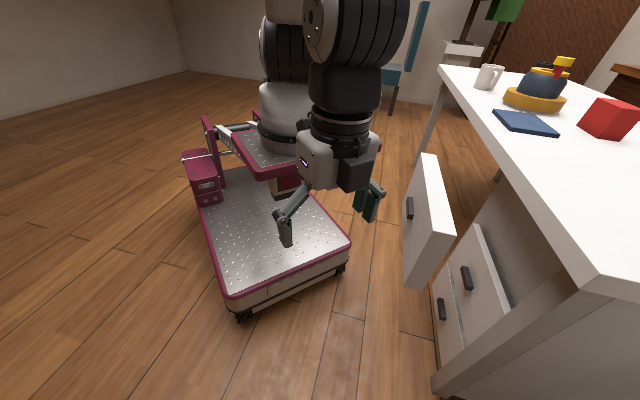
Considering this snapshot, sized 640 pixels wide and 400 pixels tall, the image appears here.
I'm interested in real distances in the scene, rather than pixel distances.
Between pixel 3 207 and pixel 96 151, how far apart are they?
0.67 m

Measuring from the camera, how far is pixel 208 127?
1.03m

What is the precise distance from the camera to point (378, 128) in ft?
8.56

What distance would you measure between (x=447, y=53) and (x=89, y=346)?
3216 millimetres

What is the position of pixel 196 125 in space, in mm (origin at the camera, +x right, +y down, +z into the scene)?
(-1225, -739, 2353)

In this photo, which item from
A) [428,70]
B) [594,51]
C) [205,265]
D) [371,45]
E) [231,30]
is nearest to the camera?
[371,45]

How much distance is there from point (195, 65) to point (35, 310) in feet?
13.63

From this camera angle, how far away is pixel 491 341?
22.49 inches

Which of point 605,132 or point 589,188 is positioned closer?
point 589,188

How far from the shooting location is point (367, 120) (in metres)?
0.23

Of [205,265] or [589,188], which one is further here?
[205,265]

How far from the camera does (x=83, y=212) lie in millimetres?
1351

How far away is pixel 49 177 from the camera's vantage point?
5.159 feet

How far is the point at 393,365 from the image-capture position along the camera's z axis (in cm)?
86.9

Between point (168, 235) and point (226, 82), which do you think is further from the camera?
point (226, 82)

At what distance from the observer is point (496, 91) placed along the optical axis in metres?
1.09

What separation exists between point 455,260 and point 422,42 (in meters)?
3.19

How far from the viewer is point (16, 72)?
2.19 m

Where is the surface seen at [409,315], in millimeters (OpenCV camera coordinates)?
(384, 495, 1017)

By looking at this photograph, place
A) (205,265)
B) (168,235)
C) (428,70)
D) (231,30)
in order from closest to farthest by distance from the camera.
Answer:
(205,265), (168,235), (428,70), (231,30)

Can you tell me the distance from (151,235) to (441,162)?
7.230 ft

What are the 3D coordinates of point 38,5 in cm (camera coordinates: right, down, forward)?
(-264.7, -182.9, 223.2)

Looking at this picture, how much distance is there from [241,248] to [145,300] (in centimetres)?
48.0
